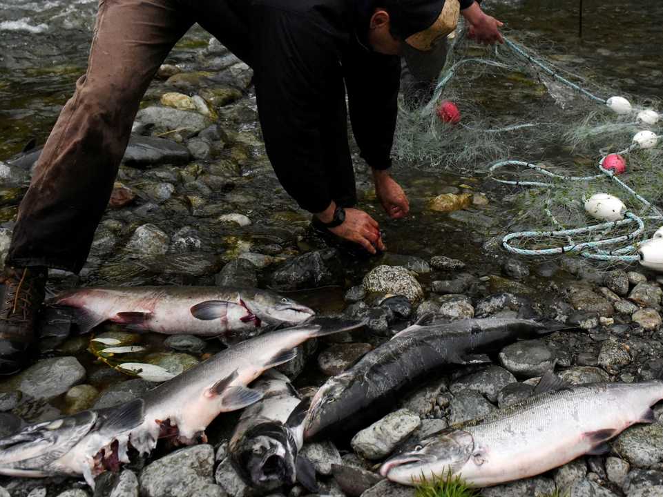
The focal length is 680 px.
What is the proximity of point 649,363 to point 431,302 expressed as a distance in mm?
1307

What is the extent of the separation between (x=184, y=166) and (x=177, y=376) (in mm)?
3253

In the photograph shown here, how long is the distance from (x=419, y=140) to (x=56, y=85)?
472 centimetres

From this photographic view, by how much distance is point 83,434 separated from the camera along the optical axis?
3057 millimetres

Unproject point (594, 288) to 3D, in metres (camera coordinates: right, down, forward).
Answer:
(1.71, 0.26, 4.25)

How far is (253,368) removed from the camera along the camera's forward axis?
3389 mm

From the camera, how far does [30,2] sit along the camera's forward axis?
41.4ft

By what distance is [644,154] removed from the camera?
18.5 ft

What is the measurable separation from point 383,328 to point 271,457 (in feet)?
4.13

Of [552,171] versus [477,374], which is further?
[552,171]

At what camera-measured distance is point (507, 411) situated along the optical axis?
3044mm

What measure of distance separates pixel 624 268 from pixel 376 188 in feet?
5.97

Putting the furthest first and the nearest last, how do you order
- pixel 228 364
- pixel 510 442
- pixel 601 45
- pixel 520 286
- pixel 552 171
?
pixel 601 45 > pixel 552 171 > pixel 520 286 > pixel 228 364 > pixel 510 442

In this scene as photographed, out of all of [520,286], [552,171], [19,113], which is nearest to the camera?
[520,286]

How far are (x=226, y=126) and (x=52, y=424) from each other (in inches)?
180

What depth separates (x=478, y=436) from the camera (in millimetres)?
2901

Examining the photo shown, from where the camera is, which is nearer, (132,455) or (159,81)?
(132,455)

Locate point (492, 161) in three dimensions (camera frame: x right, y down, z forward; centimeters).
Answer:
(150, -81, 616)

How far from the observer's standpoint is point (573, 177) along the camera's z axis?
5.43m

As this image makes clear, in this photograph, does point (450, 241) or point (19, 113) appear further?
point (19, 113)

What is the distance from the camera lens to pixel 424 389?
135 inches

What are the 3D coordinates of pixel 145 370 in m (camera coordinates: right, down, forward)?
(-0.94, 0.63, 3.61)

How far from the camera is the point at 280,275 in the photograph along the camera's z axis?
442 cm
